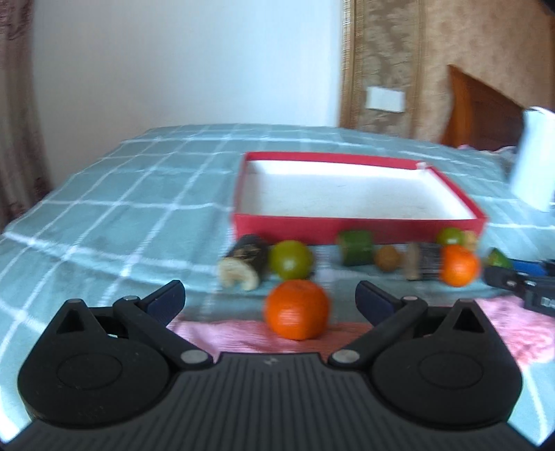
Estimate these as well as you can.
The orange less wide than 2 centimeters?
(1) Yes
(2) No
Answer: (2) No
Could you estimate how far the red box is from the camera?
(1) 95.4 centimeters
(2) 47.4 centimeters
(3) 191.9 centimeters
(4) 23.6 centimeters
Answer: (4) 23.6 centimeters
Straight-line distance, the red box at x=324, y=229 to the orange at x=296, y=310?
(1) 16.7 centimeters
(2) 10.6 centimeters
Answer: (2) 10.6 centimeters
